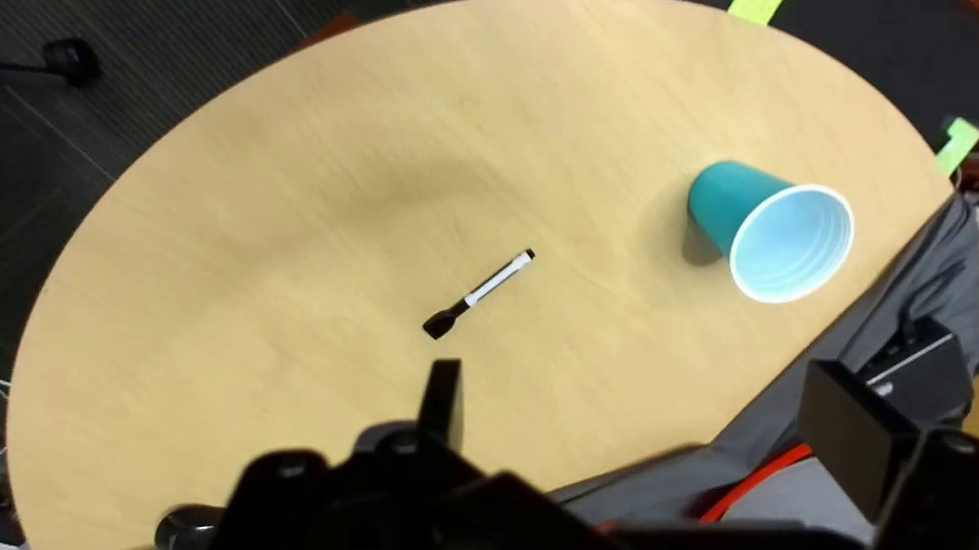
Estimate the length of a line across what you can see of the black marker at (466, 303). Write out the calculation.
Real size ≈ 12.3 cm
Edges: (427, 333), (534, 253)
Size in the image = √((534 - 427)² + (333 - 253)²) = 134 px
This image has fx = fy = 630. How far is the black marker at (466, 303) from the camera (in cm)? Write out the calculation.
Distance from the camera = focal length · real size / size in the image = 630 · 12.3 / 134 = 57.8 cm
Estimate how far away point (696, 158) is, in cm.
55.2
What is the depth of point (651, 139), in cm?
53.4
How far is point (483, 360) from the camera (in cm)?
62.8
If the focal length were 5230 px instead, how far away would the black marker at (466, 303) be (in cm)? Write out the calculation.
Distance from the camera = focal length · real size / size in the image = 5230 · 12.3 / 134 = 480.1 cm
